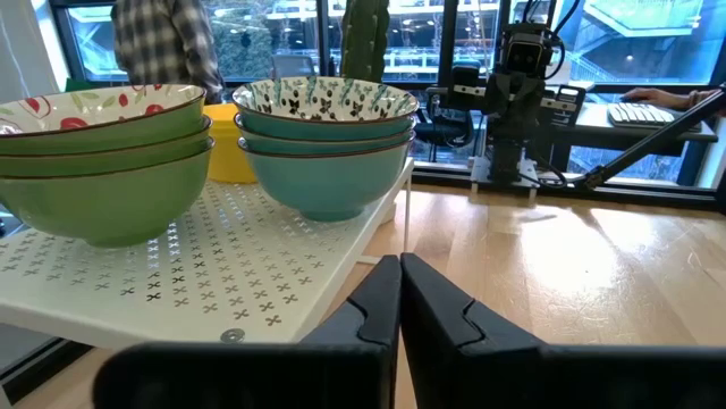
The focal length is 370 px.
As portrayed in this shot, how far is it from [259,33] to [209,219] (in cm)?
376.1

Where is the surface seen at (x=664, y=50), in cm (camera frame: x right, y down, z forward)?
(237.3, -125.4, 289.4)

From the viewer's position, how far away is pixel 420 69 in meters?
3.30

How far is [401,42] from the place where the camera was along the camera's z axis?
3.28 metres

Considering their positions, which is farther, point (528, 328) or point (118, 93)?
point (528, 328)

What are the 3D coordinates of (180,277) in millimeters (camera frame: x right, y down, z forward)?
(-96, 36, 190)

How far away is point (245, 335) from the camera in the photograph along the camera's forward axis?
149 millimetres

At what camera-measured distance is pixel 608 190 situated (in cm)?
67.4

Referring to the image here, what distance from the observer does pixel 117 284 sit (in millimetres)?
183

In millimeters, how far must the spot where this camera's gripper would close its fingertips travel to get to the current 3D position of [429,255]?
391

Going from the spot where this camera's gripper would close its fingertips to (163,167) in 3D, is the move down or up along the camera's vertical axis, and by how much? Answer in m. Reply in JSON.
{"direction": "up", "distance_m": 0.040}

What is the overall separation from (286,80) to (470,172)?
59.3 cm

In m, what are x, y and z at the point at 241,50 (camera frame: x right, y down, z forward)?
(-1.233, -1.551, 3.598)

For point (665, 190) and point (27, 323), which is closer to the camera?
point (27, 323)

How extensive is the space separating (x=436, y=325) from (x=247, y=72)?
13.158 ft

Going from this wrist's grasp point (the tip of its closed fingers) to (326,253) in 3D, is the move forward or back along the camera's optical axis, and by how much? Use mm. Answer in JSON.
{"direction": "forward", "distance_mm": 101}

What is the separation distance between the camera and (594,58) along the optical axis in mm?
3056

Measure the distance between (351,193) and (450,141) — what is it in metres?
3.18

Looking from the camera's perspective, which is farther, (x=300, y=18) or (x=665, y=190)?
(x=300, y=18)

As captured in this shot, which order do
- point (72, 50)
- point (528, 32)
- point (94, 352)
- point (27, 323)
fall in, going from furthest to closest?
1. point (72, 50)
2. point (528, 32)
3. point (94, 352)
4. point (27, 323)

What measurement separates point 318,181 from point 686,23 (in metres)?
3.86

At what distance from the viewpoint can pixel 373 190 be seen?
0.23 m

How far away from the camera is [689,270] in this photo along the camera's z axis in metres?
0.45

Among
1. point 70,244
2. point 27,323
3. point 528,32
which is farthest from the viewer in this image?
point 528,32

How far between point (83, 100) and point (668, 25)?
3885mm

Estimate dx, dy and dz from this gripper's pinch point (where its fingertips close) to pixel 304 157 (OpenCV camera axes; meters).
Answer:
(-0.043, -0.047, 0.089)

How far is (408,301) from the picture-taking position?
0.09 metres
